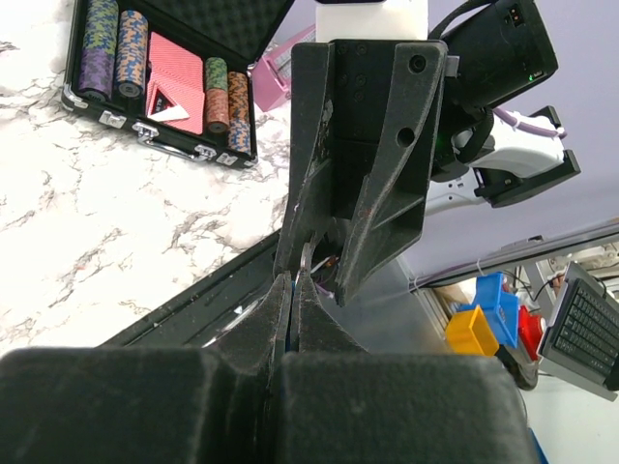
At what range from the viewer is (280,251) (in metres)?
0.18

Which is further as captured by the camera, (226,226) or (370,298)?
(370,298)

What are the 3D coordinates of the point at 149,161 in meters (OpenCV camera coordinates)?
(-0.243, -0.112, 0.563)

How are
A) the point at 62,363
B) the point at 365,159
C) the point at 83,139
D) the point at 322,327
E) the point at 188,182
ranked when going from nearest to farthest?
the point at 62,363, the point at 322,327, the point at 365,159, the point at 83,139, the point at 188,182

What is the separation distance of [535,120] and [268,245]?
1.460ft

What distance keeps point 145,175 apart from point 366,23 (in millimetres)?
453

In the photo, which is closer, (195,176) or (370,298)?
(195,176)

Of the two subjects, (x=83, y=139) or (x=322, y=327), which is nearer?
(x=322, y=327)

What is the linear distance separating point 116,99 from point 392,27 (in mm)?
479

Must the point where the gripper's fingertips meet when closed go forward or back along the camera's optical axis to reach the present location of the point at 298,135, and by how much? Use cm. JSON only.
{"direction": "forward", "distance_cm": 4.1}

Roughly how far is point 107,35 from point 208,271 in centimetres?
36.2

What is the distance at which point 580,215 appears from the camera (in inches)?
29.33

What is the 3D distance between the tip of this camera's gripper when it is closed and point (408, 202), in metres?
0.09

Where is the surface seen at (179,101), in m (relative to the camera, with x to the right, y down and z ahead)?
(-0.212, -0.216, 0.601)

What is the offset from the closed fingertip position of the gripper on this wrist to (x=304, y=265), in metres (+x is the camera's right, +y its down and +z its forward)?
(0.002, -0.005, 0.039)

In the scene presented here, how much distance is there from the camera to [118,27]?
1.836 feet

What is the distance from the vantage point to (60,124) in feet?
1.60

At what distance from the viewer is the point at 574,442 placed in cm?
232.1

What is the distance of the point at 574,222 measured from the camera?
757 millimetres

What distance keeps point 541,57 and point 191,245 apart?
0.49 metres

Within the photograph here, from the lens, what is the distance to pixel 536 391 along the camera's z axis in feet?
8.86

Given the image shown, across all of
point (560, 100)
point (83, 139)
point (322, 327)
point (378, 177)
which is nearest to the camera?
point (322, 327)

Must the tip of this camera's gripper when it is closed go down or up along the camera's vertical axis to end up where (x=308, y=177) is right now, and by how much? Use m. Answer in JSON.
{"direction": "up", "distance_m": 0.048}

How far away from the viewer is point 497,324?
1071 millimetres

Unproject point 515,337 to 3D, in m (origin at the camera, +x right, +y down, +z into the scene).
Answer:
(0.607, 0.301, 1.117)

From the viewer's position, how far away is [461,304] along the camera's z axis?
3.637 ft

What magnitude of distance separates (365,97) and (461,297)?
995 millimetres
